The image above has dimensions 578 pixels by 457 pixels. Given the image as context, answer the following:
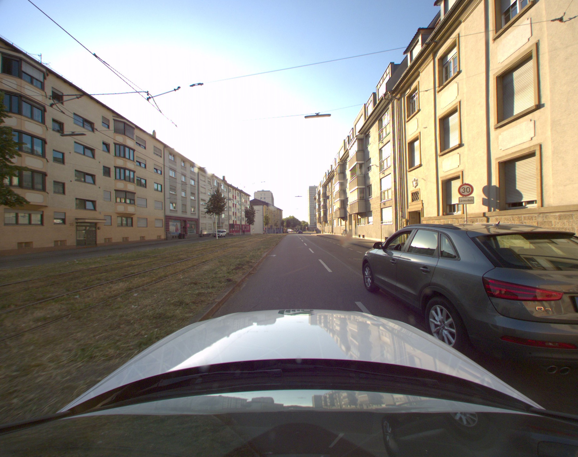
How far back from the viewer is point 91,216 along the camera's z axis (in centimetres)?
2274

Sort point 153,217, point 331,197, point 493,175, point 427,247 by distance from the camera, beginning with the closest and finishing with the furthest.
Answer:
point 427,247, point 493,175, point 153,217, point 331,197

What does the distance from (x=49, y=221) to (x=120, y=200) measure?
7716 millimetres

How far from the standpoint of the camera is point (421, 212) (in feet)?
45.3

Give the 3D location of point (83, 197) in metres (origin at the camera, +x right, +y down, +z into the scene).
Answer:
(-21.28, -2.93, 21.93)

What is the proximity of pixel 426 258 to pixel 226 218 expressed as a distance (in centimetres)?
6569

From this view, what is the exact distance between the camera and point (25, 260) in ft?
49.0

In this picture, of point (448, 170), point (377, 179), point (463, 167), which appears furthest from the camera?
point (377, 179)

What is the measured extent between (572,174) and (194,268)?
1257 cm

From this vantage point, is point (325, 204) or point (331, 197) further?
point (325, 204)

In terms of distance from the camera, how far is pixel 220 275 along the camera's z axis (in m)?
6.43

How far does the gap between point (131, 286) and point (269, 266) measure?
4.47 m

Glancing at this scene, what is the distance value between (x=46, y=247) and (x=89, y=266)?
604 inches

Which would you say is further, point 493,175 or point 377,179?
point 377,179

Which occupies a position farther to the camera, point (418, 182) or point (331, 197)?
point (331, 197)

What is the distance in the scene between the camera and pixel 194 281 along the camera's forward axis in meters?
5.72

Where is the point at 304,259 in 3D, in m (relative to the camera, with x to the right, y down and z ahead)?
(0.55, 1.53, 10.38)

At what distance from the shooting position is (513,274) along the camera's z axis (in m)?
1.87

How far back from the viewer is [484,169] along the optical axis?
30.3 ft

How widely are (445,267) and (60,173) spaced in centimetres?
2943

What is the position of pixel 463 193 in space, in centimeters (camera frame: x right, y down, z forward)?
(768, -151, 974)

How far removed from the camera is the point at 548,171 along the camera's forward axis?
7.00 metres

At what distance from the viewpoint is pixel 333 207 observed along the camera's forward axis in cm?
4363
